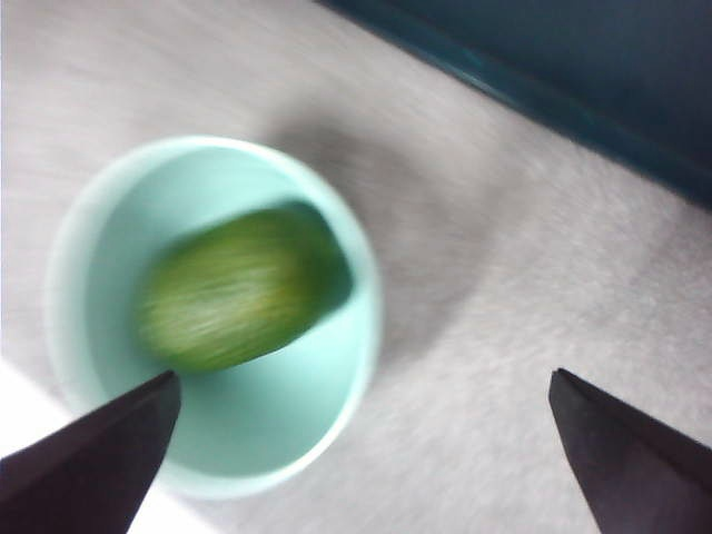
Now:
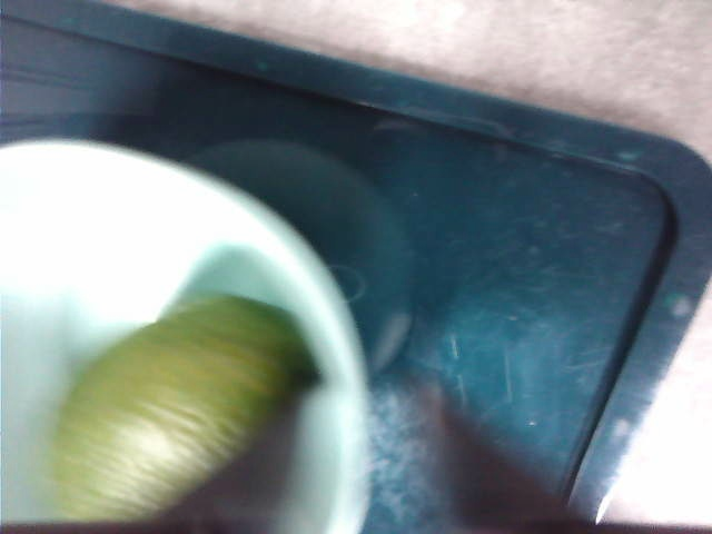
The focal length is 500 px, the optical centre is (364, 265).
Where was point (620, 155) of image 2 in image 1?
out of view
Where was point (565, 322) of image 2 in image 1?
out of view
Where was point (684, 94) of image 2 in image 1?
out of view
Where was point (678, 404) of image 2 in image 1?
out of view
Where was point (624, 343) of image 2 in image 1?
out of view
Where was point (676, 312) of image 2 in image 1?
out of view
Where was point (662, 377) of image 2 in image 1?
out of view
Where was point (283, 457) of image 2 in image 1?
on the gripper
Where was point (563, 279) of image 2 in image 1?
out of view
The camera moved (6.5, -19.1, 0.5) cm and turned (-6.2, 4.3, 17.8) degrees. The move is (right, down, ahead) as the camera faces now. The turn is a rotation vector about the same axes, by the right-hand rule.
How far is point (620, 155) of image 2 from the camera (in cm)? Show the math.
Match in image 1: out of view, so can't triangulate
Depth ≈ 12.9 cm
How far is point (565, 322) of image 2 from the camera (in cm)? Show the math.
Match in image 1: out of view, so can't triangulate
Depth ≈ 14.6 cm
